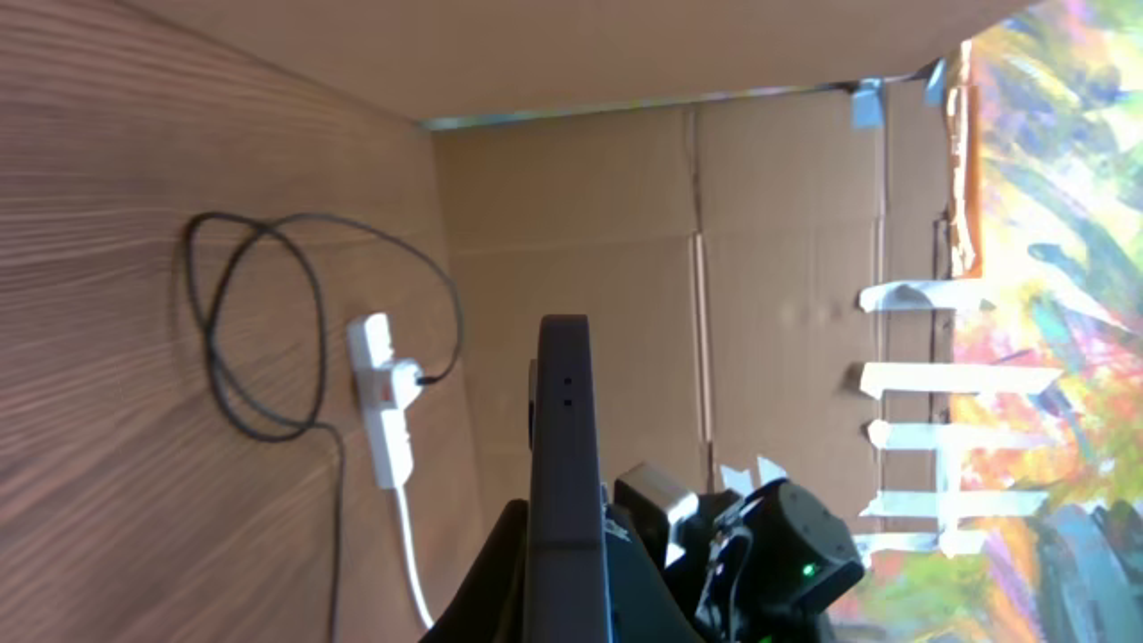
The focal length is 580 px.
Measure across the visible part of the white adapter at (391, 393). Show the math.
Physical span: about 20.2 cm
Edges: (375, 315), (409, 474)
Span in the image = sqrt((409 - 375)^2 + (474 - 315)^2) = 163 px
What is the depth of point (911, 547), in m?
1.089
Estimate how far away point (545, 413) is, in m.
0.094
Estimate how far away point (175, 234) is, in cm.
40.8
